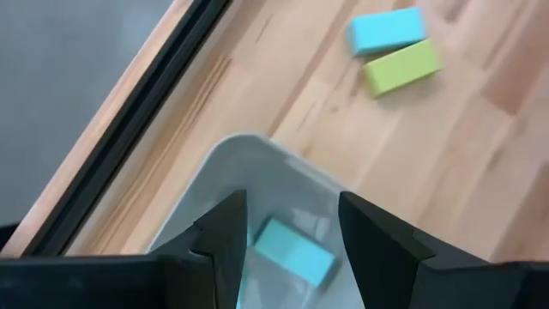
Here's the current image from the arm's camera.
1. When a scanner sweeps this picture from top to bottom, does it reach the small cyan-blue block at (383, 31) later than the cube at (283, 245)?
No.
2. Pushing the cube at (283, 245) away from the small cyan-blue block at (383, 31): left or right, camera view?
Left.
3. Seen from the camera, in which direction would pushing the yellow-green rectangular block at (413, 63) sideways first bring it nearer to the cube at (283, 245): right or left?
Left.
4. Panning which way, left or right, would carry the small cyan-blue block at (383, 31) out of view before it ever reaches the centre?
Left.
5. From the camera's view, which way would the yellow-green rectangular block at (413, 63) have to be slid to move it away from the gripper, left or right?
Right.
